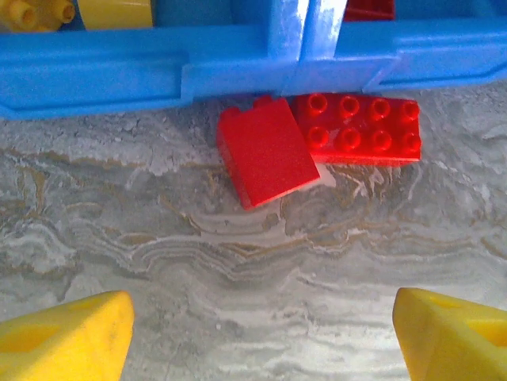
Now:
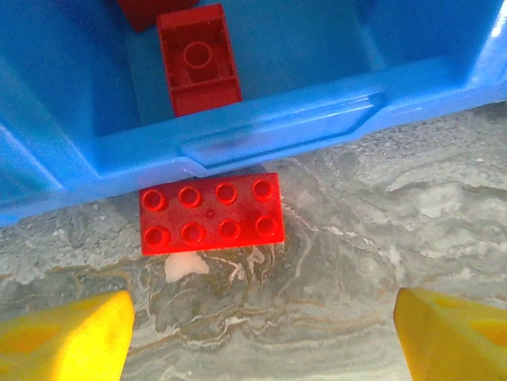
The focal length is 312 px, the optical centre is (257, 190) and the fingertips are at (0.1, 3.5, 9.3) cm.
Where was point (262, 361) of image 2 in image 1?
[377, 270]
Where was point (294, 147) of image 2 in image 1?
[441, 79]
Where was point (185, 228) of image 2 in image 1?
[346, 133]
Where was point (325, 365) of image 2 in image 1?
[427, 277]
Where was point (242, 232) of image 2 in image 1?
[392, 145]
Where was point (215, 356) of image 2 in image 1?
[337, 262]
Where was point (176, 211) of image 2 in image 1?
[336, 117]
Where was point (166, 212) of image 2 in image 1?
[327, 116]
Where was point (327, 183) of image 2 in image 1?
[437, 124]
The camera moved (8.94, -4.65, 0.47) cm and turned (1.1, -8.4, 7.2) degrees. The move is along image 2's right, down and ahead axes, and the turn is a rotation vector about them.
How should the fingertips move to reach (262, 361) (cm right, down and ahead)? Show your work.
Same point in image 1: (377, 270)
Lens distortion: small
Without the rotation = (377, 270) rotated by (-1.1, 8.4, -7.2) degrees = (444, 263)
Parallax in x = 444 − 262 = 182 px
Pixels from centre = 444 − 257 = 187 px
Depth = (focal length × move right − pixels from centre × move ahead) ÷ parallax = (312 × 8.94 − 187 × 0.47) ÷ 182 = (2789.28 − 87.89) ÷ 182 = 2701.39 ÷ 182 = 14.8 cm
Right of the camera = (x − centre x) × depth ÷ focal length = (262 − 257) × 14.8 ÷ 312 = 0.2 cm
Down from the camera = (y − centre y) × depth ÷ focal length = (361 − 190) × 14.8 ÷ 312 = 8.1 cm
From the fingertips = (right, down, depth) − fingertips = (0.2, 8.1, 14.8) − (0.1, 3.5, 9.3) = (0.1, 4.6, 5.5) cm
Between the fingers? no
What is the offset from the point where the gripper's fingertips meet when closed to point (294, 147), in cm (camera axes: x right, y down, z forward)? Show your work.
Same point in image 1: (441, 79)
Lens distortion: small
Without the rotation = (441, 79) rotated by (-1.1, 8.4, -7.2) degrees = (490, 47)
Parallax in x = 490 − 294 = 196 px
Pixels from centre = 490 − 257 = 233 px
Depth = (focal length × move right − pixels from centre × move ahead) ÷ parallax = (312 × 8.94 − 233 × 0.47) ÷ 196 = (2789.28 − 109.51) ÷ 196 = 2679.77 ÷ 196 = 13.7 cm
Right of the camera = (x − centre x) × depth ÷ focal length = (294 − 257) × 13.7 ÷ 312 = 1.6 cm
Down from the camera = (y − centre y) × depth ÷ focal length = (147 − 190) × 13.7 ÷ 312 = -1.9 cm
From the fingertips = (right, down, depth) − fingertips = (1.6, -1.9, 13.7) − (0.1, 3.5, 9.3) = (1.5, -5.4, 4.4) cm
Between the fingers? no
